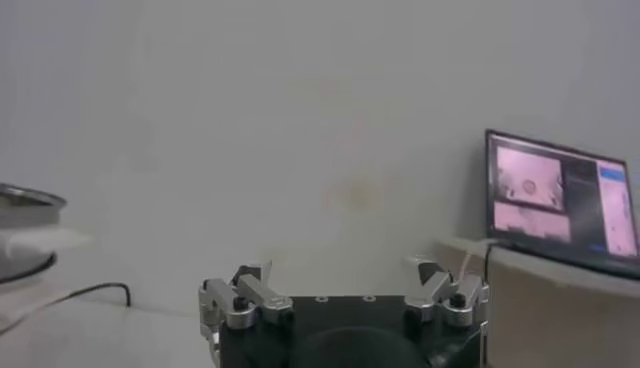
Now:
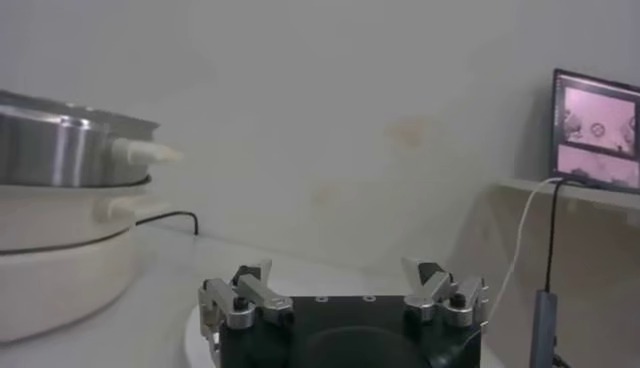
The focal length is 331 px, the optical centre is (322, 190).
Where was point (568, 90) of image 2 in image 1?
[500, 150]
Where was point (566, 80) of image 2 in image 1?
[497, 140]
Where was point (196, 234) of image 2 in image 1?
[128, 306]
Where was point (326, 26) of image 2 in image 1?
[267, 91]
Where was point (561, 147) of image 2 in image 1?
[496, 204]
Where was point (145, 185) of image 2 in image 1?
[44, 271]
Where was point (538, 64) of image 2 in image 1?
[471, 125]
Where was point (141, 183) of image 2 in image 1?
[38, 270]
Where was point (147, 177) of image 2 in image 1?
[50, 259]
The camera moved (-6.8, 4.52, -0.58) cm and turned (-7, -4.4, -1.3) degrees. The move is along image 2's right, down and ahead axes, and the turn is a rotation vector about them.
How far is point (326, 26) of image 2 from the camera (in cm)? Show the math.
In image 1: (267, 91)
Lens distortion: small
Without the rotation = (267, 91) rotated by (7, 4.4, 1.3) degrees = (294, 45)
Disparity in x = 294 - 326 = -32 px
Pixels from centre = 294 - 322 = -28 px
Depth = (focal length * move right - pixels from centre * move ahead) / disparity = (331 * (-6.8) - (-28) * (-0.58)) / (-32) = (-2250.8 - 16.24) / (-32) = -2267.04 / (-32) = 70.8 cm
